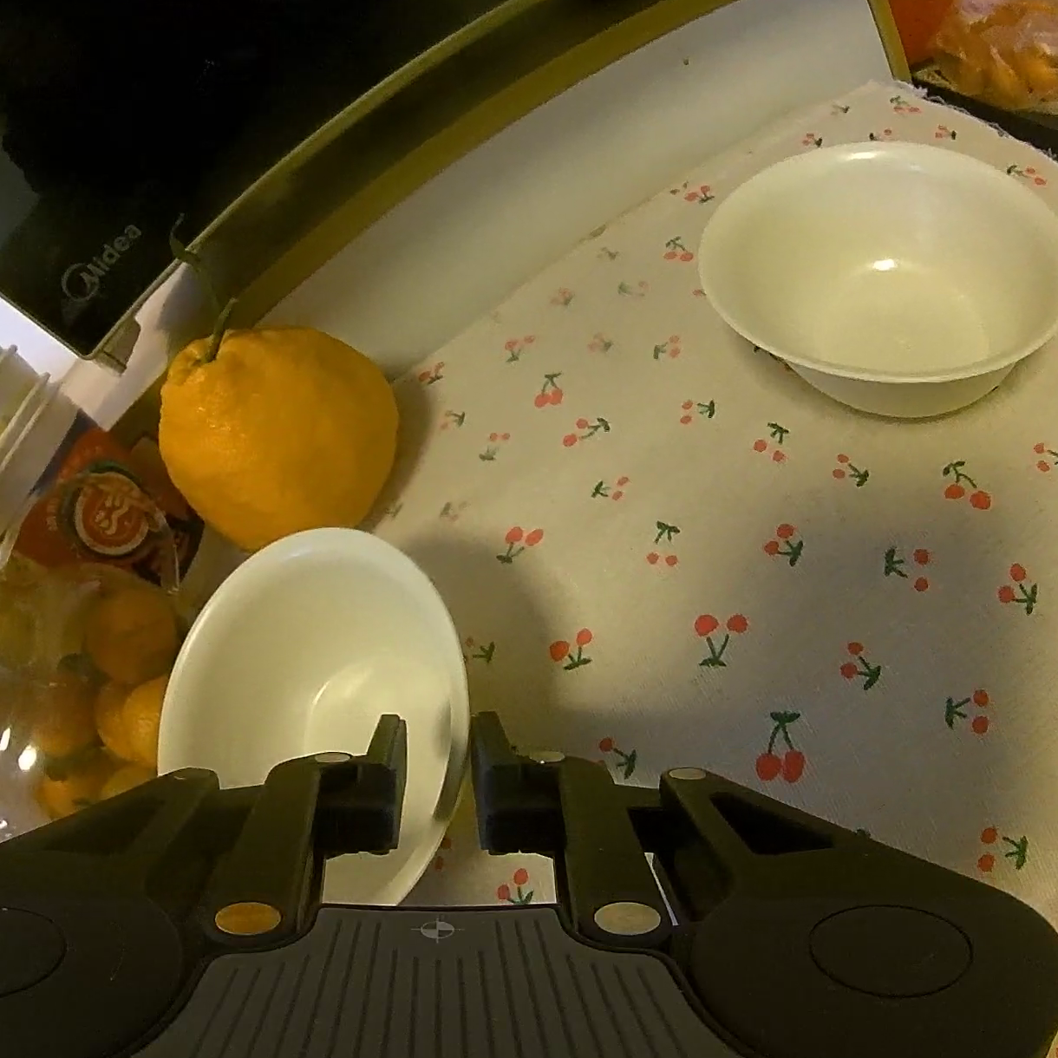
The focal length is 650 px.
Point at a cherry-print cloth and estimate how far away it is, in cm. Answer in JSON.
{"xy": [680, 559], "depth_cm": 17.5}
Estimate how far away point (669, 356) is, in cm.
21.2
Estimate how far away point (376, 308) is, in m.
0.29
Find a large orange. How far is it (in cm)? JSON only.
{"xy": [280, 427], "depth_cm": 21.8}
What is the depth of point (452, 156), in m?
0.25
